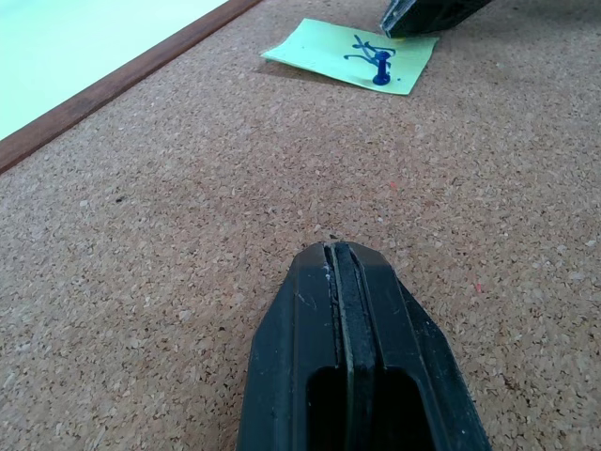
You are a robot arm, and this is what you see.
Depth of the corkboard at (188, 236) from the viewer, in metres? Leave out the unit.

0.123

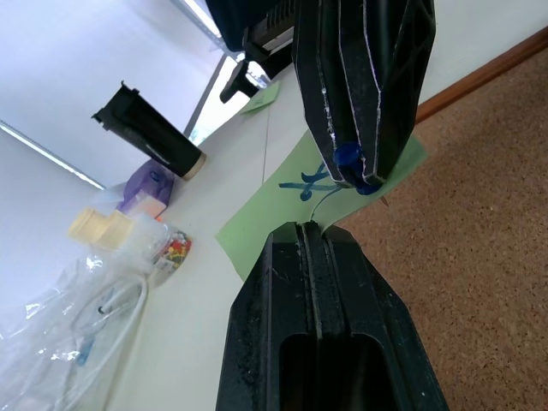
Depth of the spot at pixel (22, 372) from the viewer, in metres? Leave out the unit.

0.339

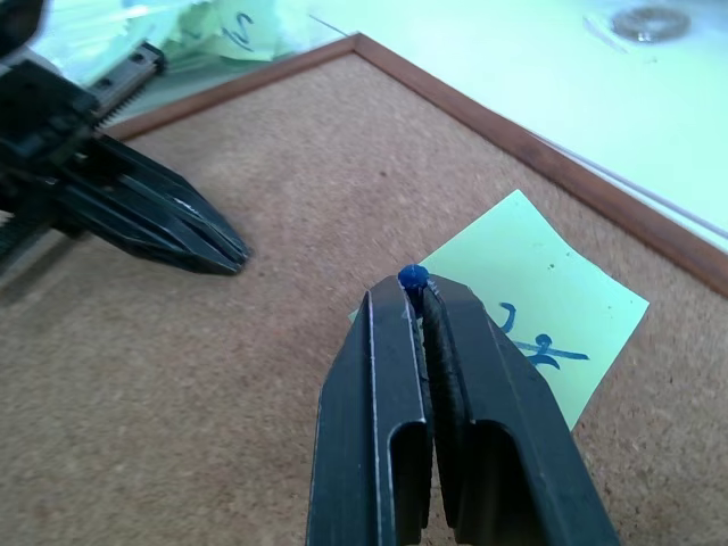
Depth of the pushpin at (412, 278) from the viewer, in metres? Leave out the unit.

0.094

